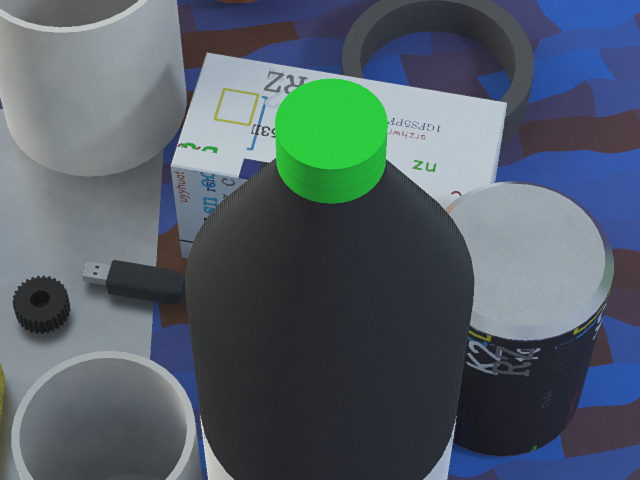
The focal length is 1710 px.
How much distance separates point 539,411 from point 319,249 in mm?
263

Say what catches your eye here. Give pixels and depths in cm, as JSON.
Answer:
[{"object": "gear", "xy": [38, 295], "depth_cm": 77.7}, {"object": "plug", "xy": [137, 281], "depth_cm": 77.6}]

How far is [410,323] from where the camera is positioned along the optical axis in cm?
48.9

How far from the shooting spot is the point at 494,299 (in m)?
0.656

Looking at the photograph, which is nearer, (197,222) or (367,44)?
(197,222)

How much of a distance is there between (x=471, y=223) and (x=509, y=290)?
1.33 inches

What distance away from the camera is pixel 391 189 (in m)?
0.474

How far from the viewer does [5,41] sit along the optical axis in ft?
2.465

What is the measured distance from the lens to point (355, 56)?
83.1cm

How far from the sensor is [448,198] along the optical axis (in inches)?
28.51

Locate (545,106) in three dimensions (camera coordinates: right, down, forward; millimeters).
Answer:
(112, -66, 845)

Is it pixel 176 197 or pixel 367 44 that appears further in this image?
pixel 367 44

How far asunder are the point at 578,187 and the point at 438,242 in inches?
13.17

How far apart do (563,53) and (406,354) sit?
1.328 ft

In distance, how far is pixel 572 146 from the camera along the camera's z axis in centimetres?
83.2

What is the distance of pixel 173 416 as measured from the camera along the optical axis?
66.4 centimetres

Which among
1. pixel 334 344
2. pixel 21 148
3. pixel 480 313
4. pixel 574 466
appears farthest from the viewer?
pixel 21 148

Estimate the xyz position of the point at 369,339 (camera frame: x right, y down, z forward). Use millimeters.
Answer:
(14, 28, 484)
